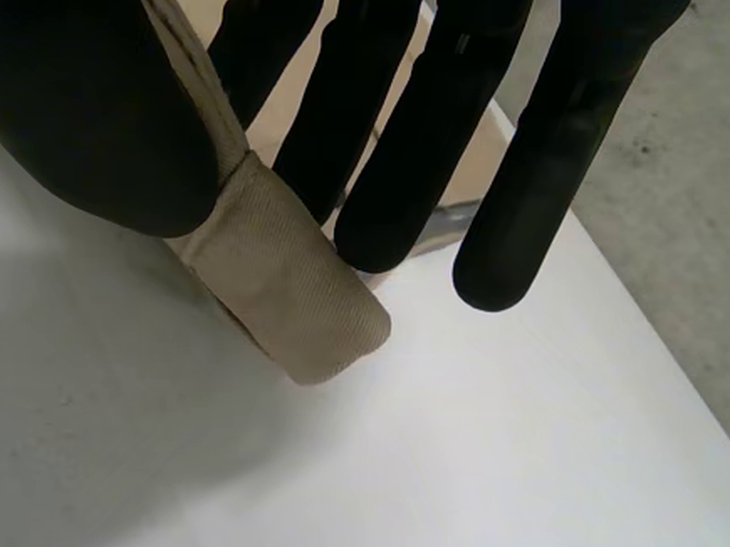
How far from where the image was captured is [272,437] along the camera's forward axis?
0.623ft

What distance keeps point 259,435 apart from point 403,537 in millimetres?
60

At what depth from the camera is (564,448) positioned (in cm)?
32.4

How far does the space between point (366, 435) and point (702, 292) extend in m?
0.471

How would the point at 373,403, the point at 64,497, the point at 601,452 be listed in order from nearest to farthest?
the point at 64,497, the point at 373,403, the point at 601,452

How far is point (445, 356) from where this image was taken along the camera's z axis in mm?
285

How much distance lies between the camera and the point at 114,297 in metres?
0.176

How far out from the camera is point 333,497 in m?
0.195

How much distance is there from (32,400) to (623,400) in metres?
0.374

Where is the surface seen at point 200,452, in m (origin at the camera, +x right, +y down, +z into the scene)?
(-0.043, 0.047, 0.169)

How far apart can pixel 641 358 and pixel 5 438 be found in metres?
0.483

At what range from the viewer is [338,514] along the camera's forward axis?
0.632 feet

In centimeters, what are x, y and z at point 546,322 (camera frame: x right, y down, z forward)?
(10.5, 2.9, 40.2)

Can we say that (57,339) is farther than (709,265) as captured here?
No

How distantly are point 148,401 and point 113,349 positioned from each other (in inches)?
0.65

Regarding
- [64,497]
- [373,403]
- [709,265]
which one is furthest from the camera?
[709,265]

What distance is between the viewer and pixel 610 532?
309 mm

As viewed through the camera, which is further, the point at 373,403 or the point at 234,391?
the point at 373,403

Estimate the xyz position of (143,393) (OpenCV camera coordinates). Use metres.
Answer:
(-0.058, 0.031, 0.167)

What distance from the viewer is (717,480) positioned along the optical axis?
48.8 cm

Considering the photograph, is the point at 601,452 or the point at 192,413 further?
the point at 601,452

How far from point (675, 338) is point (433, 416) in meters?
0.430

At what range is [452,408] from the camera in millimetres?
268
